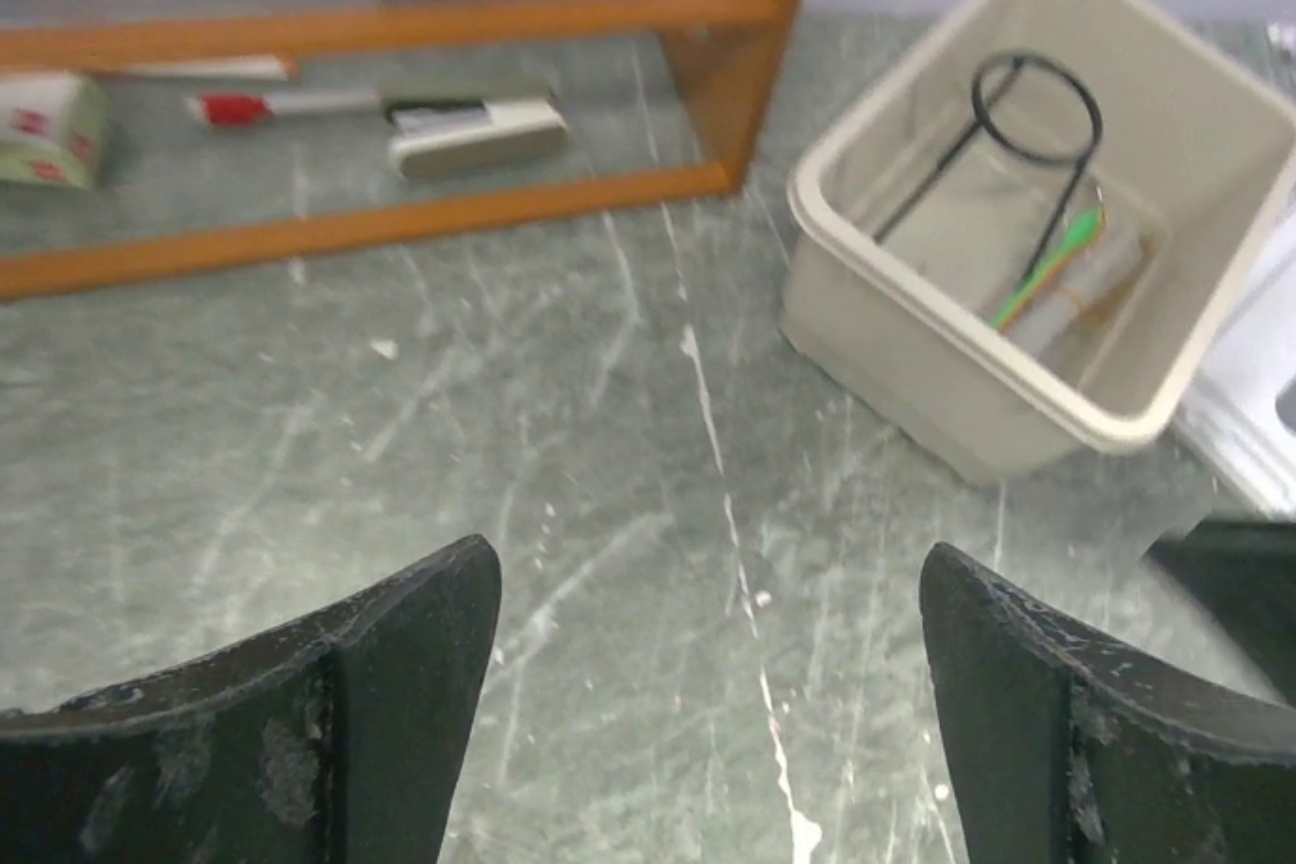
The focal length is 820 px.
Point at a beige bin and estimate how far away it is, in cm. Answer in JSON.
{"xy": [1200, 159], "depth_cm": 53.1}
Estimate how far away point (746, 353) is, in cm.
51.4
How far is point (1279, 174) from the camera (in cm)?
46.0
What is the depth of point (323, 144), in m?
0.50
